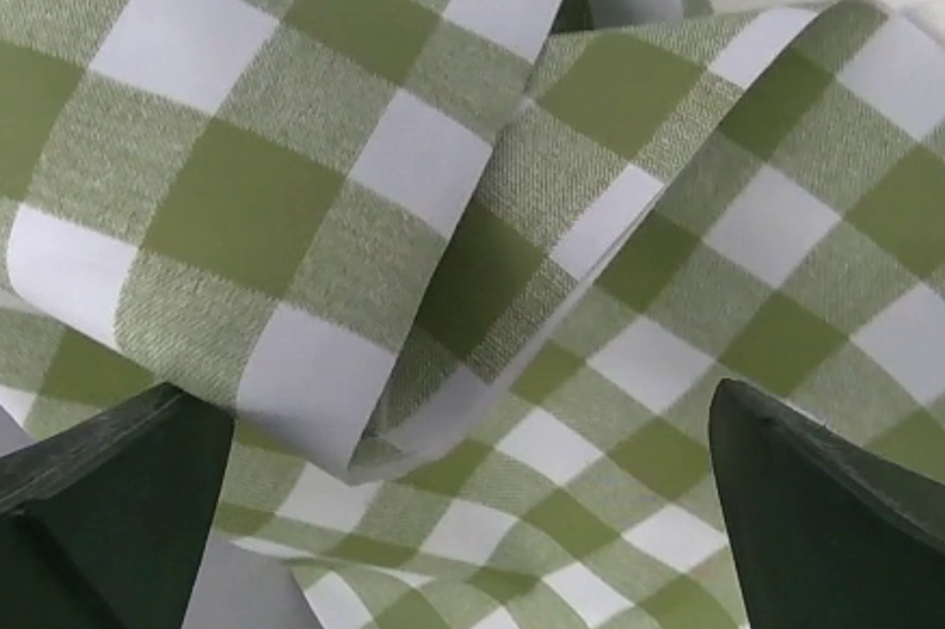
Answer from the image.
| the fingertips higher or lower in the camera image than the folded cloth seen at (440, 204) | lower |
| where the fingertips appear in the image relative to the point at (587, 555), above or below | above |
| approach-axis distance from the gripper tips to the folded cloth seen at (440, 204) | 2.7 centimeters |
